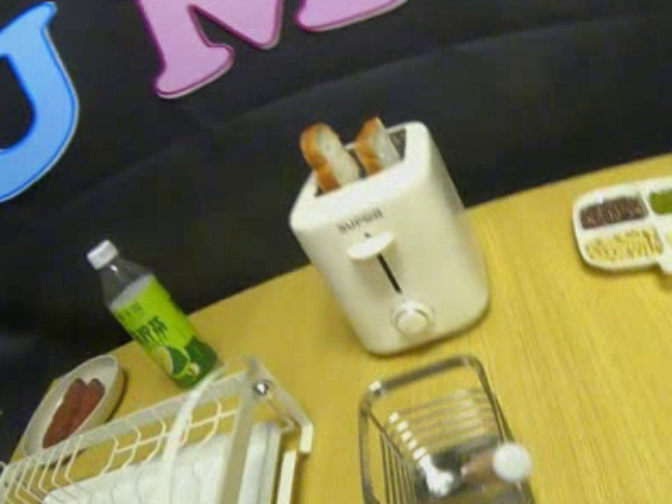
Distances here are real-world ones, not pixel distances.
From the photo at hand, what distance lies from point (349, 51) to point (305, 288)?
357 millimetres

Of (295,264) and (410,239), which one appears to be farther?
(295,264)

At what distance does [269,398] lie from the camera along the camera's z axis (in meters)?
0.405

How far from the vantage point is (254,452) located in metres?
0.417

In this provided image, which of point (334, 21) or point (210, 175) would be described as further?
point (210, 175)

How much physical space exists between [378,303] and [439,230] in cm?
8.2

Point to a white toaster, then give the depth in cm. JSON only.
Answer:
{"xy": [391, 241], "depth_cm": 41.4}

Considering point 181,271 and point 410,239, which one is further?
point 181,271

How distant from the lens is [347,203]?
420 mm

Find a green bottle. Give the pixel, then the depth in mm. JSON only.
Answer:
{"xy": [153, 317], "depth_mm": 550}

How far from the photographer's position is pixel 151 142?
0.752 meters

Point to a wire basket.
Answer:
(449, 489)

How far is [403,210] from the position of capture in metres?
0.407

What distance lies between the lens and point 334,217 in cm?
41.8

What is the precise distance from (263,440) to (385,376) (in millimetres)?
119

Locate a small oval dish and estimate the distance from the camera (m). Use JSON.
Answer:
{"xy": [73, 406], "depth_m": 0.695}

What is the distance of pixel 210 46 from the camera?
2.267ft

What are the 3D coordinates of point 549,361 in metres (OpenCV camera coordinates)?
(0.156, 0.090, 0.377)

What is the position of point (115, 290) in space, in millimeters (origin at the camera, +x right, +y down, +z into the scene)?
(-228, 30, 543)

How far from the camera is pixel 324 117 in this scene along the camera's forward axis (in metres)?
0.735

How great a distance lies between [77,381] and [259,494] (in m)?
0.519
